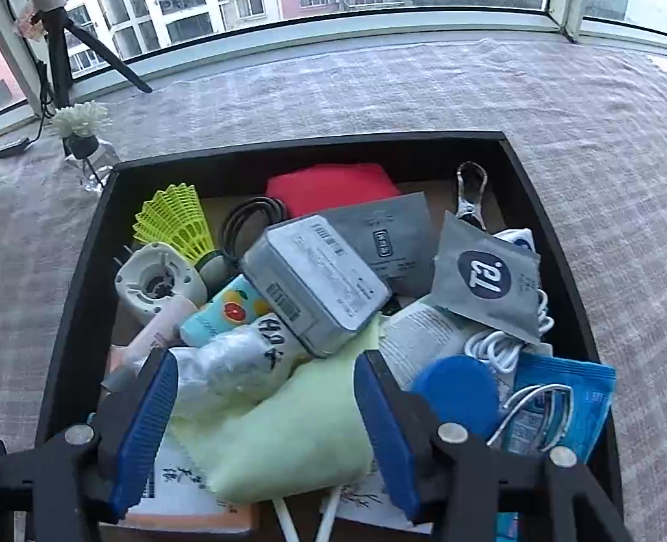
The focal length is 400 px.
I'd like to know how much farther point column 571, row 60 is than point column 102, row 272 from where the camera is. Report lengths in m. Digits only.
0.231
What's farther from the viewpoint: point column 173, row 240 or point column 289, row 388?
point column 173, row 240
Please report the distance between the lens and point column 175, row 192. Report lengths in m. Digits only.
0.275
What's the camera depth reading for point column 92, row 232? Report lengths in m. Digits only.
0.268
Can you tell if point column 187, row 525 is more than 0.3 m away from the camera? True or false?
False
